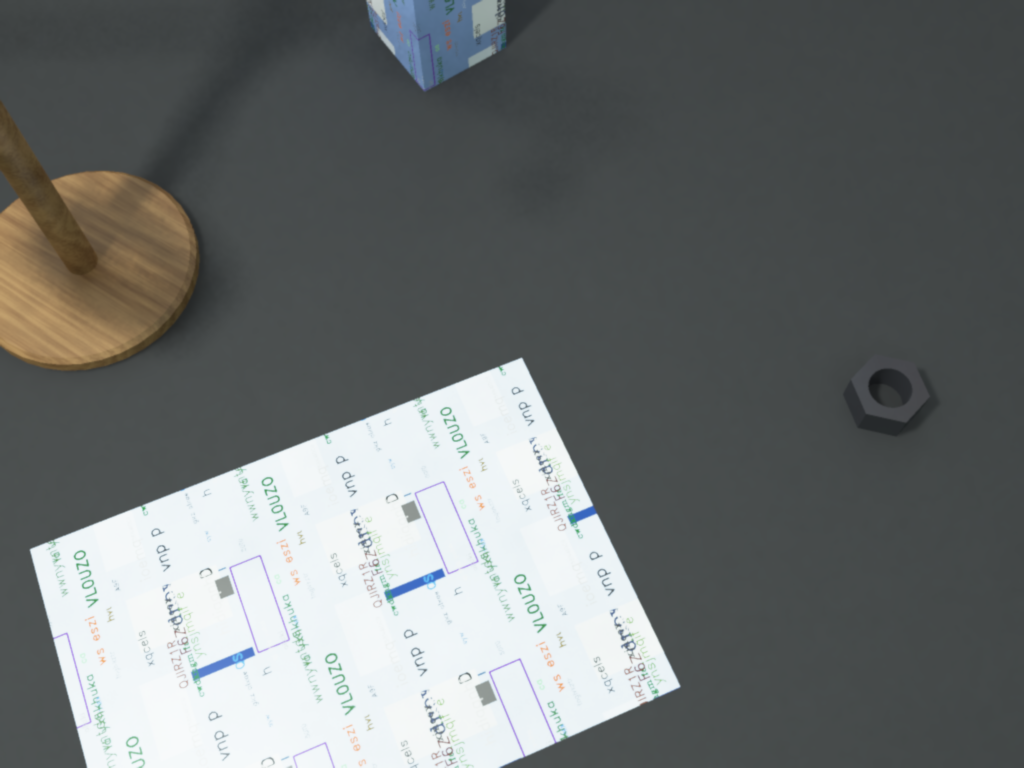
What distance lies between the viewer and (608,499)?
26.74 inches

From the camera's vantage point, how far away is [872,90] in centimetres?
79.8

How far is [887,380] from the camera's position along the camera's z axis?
702 mm

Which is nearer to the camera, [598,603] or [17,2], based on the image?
[598,603]

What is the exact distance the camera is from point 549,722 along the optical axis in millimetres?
627

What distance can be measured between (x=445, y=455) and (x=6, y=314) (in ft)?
0.909

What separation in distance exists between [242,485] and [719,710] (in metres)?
0.289

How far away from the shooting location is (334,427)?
0.701 meters

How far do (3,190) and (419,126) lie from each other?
0.270 metres

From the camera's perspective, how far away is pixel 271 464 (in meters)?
0.691

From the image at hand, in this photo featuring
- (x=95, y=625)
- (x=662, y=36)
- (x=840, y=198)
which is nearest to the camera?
(x=95, y=625)

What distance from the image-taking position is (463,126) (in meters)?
0.792

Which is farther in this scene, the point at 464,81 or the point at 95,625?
the point at 464,81

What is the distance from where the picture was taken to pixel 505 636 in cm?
64.7

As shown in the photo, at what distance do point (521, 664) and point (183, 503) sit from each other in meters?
0.211

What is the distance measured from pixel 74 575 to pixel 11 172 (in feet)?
0.720

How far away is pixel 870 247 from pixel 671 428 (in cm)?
17.7

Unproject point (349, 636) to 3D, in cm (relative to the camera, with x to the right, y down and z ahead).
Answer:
(-8.7, 13.5, 64.8)

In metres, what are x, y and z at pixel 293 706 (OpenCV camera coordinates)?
(-0.114, 0.169, 0.633)

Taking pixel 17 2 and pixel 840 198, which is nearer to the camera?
pixel 840 198

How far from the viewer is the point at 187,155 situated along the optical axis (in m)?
0.785

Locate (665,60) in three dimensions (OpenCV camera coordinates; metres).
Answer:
(0.103, -0.217, 0.812)

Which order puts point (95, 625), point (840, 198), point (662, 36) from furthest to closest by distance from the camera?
point (662, 36), point (840, 198), point (95, 625)
